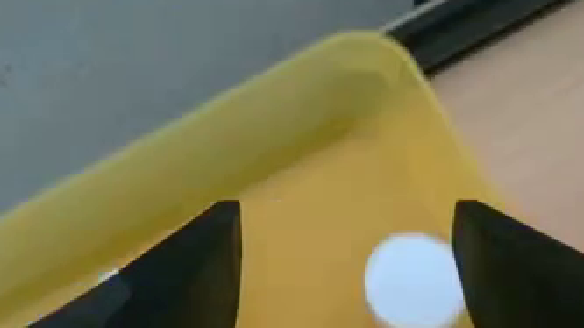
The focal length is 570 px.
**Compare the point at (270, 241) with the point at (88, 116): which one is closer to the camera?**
the point at (270, 241)

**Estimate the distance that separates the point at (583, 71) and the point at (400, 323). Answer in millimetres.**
around 134 millimeters

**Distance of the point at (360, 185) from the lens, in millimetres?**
around 220 millimeters

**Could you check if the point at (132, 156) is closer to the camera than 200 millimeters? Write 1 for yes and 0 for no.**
1

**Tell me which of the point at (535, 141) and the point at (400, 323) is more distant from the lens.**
the point at (535, 141)

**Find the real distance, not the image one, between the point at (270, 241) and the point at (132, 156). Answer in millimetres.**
around 73 millimeters

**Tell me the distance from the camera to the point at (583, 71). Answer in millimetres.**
around 217 millimeters

